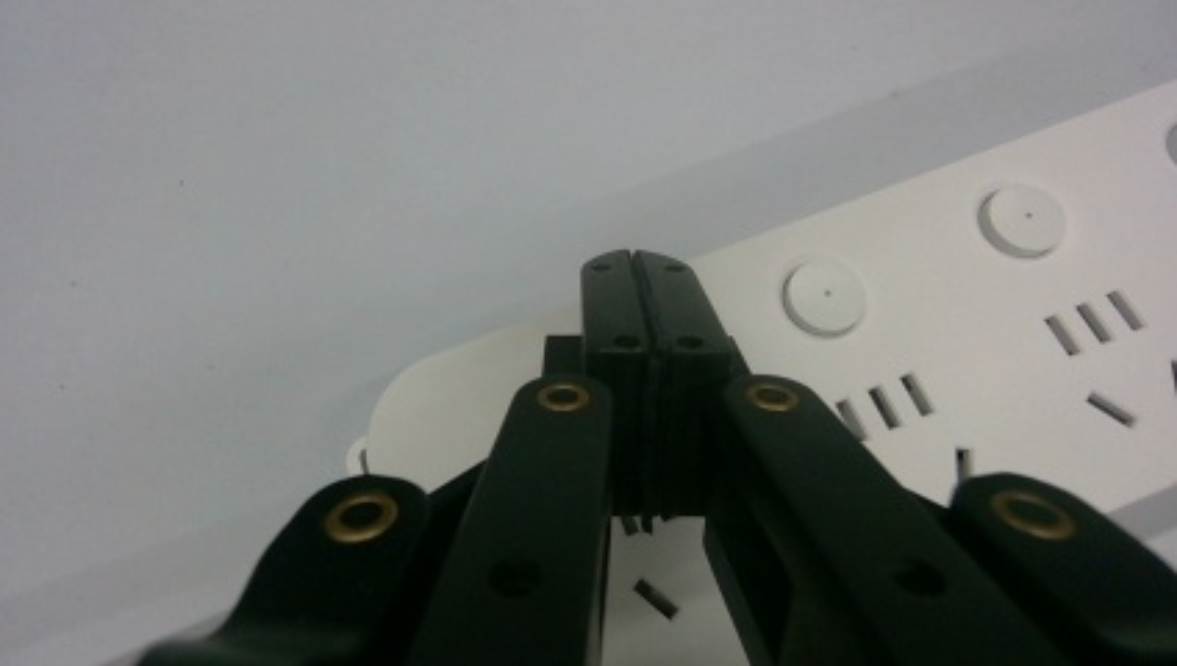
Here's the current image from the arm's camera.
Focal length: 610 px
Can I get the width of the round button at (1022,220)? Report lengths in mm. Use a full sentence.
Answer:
For the round button at (1022,220), the width is 15 millimetres.
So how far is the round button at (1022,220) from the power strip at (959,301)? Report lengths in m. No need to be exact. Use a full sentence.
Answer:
distance from the round button at (1022,220) to the power strip at (959,301) is roughly 0.02 metres
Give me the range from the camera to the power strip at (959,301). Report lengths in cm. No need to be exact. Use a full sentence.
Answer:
In camera coordinates, the power strip at (959,301) has a depth of 11 centimetres.
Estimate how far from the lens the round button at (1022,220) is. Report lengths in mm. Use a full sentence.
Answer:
The distance from the camera to the round button at (1022,220) is 115 millimetres.
